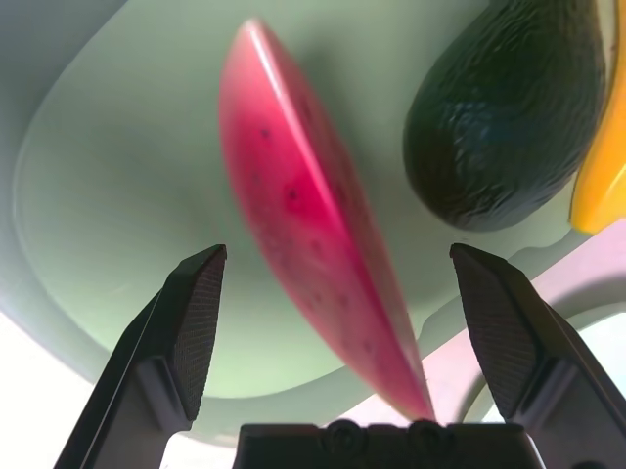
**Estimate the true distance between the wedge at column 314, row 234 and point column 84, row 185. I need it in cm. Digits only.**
9

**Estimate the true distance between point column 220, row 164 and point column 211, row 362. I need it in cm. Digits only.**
9

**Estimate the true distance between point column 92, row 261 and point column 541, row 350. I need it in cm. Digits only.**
15

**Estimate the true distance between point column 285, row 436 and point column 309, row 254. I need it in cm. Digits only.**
6

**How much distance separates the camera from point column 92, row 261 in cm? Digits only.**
15

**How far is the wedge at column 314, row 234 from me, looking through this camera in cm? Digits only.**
11

